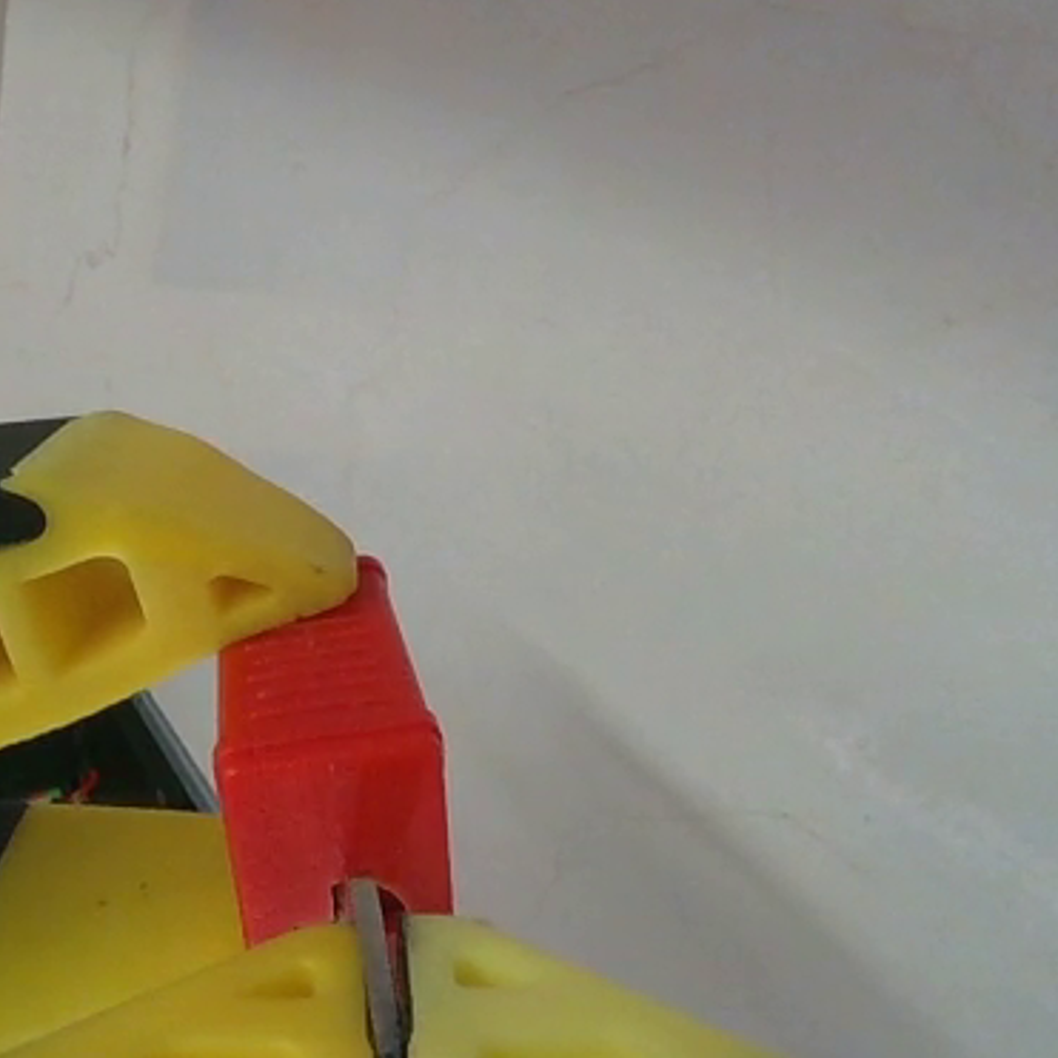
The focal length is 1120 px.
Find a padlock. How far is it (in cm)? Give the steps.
Position in the image: (337, 728)
Edges: (216, 765), (438, 728)
Span in pixels = sqrt((438 - 216)^2 + (765 - 728)^2) = 225 px
True span ≈ 1.9 cm
Depth = focal length * true span / span in pixels = 1120 * 1.9 / 225 = 9.5 cm
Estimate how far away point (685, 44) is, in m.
0.21
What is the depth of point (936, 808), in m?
0.17
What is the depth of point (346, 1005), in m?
0.07
